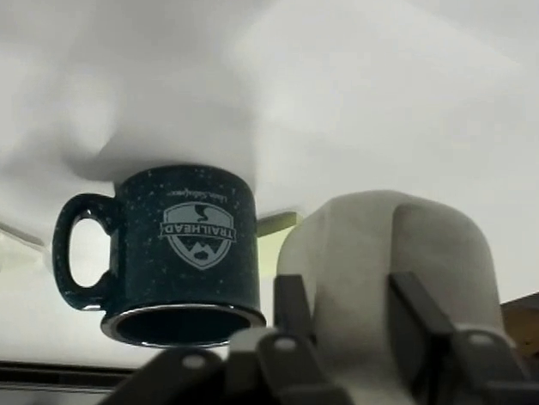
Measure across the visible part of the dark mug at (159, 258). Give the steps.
Actual span ≈ 12.2 cm
Opposite edges: (54, 267), (255, 250)
Span in the image = sqrt((255 - 54)^2 + (267 - 250)^2) = 202 px
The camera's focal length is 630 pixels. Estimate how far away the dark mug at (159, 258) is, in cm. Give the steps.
Depth = focal length * actual span / span in the image = 630 * 12.2 / 202 = 38.0 cm
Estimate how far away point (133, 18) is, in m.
0.275
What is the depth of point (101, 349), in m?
0.806
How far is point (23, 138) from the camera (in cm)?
35.5
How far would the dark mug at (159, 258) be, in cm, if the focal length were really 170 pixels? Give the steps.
Depth = focal length * actual span / span in the image = 170 * 12.2 / 202 = 10.3 cm
